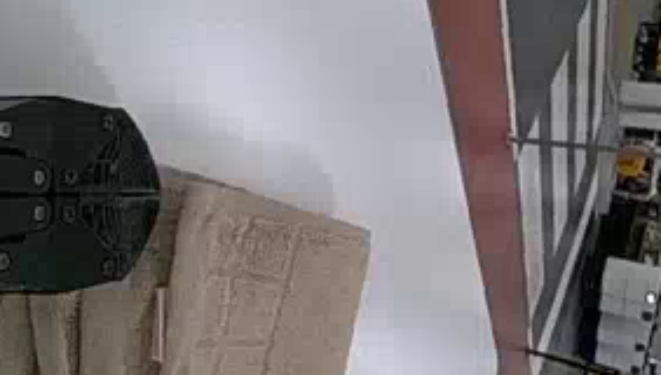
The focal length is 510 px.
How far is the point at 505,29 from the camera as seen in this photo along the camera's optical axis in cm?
307.7

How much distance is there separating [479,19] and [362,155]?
8.495ft

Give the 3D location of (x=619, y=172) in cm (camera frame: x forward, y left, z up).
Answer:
(814.1, -465.6, 24.4)

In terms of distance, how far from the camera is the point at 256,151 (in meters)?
0.287

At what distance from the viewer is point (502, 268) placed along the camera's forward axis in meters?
3.919

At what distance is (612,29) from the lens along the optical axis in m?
6.254

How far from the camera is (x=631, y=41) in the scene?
25.728ft

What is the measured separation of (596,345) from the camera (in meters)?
7.557

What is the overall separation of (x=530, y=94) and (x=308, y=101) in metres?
3.856

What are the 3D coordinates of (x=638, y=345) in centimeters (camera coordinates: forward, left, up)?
(732.1, -449.2, -230.9)

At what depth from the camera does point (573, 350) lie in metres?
7.513

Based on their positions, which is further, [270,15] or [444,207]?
[444,207]

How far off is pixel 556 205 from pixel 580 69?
4.636ft

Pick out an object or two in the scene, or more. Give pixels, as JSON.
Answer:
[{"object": "towel", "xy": [266, 326]}]

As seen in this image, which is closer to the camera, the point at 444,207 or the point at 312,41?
the point at 312,41

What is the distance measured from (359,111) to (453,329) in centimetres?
35.0

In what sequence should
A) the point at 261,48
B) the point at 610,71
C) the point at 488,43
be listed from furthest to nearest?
the point at 610,71 > the point at 488,43 > the point at 261,48

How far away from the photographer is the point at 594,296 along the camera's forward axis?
7695 millimetres
